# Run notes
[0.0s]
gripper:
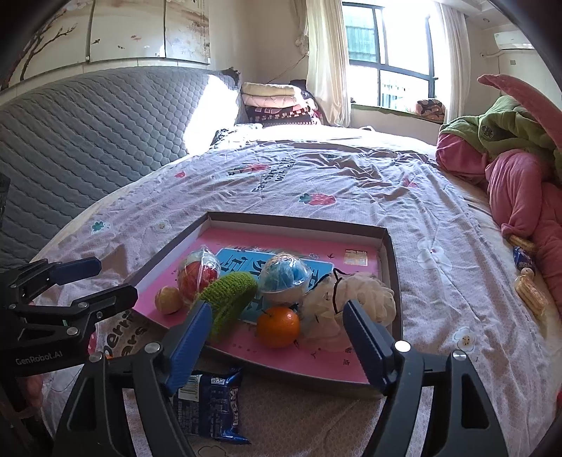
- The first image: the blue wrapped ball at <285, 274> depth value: 184 millimeters
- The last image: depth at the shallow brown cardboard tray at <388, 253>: 250 millimeters
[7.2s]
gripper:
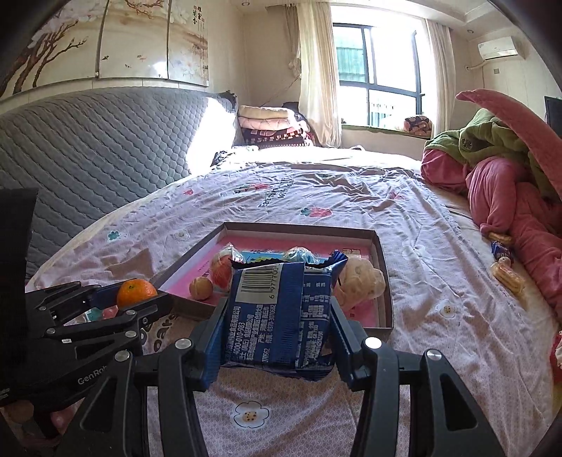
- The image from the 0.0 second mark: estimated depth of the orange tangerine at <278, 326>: 170 millimeters
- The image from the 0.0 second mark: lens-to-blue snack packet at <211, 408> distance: 118 millimeters
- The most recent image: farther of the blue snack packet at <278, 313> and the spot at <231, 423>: the spot at <231, 423>
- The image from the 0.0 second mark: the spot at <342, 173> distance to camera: 549 millimeters
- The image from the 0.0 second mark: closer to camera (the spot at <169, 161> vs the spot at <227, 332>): the spot at <227, 332>
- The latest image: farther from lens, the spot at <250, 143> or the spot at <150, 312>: the spot at <250, 143>
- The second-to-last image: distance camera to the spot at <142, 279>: 244 millimeters
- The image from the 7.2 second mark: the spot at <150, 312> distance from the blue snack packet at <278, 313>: 100 millimeters
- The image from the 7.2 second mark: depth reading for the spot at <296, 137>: 1783 millimeters
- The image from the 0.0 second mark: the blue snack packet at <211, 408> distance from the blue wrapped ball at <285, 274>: 126 millimeters
